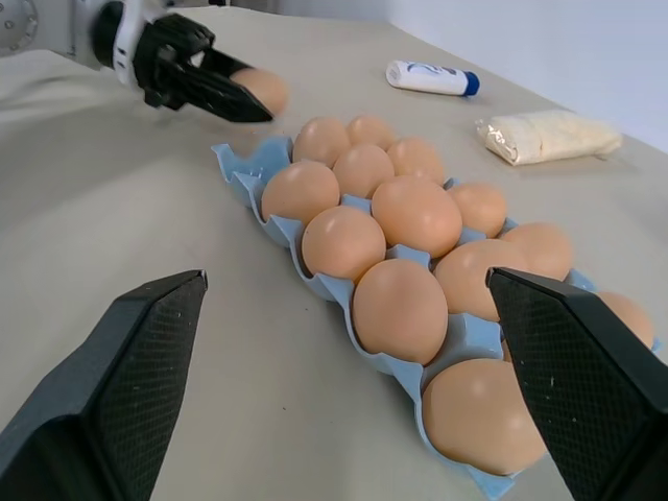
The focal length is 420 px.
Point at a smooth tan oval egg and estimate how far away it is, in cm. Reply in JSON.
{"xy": [415, 213], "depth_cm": 21.9}
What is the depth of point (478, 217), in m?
0.246
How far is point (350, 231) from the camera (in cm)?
19.4
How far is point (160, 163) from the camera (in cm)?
29.5
